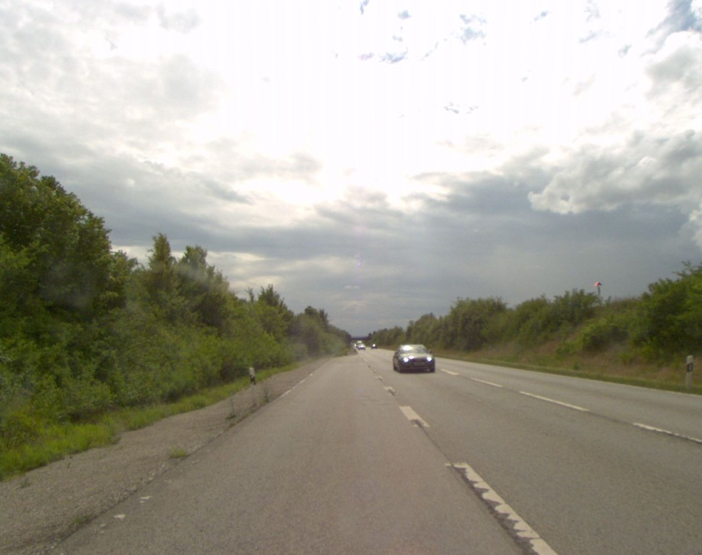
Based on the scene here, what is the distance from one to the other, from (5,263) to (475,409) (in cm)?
1093

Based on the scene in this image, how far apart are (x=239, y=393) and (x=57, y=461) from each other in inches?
470

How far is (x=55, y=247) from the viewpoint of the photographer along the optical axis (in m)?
13.2

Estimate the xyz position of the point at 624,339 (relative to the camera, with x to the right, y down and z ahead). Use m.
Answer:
(14.65, 3.37, 25.92)

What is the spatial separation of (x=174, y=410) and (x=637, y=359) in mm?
20101

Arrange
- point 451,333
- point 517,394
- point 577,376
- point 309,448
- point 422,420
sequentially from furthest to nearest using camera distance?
point 451,333 → point 577,376 → point 517,394 → point 422,420 → point 309,448

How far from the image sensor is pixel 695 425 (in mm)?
8760

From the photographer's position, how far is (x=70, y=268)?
45.2 feet

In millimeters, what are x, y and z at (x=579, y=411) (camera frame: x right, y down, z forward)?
(5142, 3026, 10701)

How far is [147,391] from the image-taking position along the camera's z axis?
14.4m

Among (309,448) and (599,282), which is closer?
(309,448)

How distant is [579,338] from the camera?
101 feet

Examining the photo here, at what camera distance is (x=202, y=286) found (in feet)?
106

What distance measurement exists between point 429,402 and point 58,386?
374 inches

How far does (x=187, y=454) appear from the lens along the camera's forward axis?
320 inches

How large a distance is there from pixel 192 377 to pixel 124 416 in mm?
5317

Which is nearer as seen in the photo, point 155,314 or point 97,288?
point 97,288

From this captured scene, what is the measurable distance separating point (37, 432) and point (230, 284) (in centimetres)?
2956

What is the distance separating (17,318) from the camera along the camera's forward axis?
12181mm

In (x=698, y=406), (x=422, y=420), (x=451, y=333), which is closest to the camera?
(x=422, y=420)

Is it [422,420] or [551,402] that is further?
[551,402]

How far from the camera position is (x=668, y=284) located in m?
22.6

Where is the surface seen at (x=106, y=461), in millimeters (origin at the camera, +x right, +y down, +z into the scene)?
(-4181, 3165, 8216)
